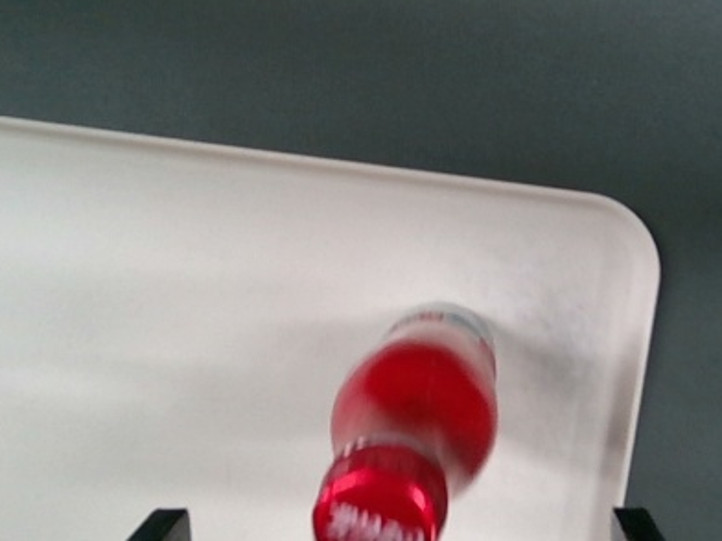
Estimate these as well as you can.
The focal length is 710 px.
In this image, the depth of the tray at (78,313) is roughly 35.2 cm.
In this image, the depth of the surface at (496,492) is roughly 32.4 cm.
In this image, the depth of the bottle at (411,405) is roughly 19.3 cm.
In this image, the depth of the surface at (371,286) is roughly 32.8 cm.
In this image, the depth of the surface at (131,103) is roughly 34.2 cm.
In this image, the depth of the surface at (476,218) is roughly 31.8 cm.
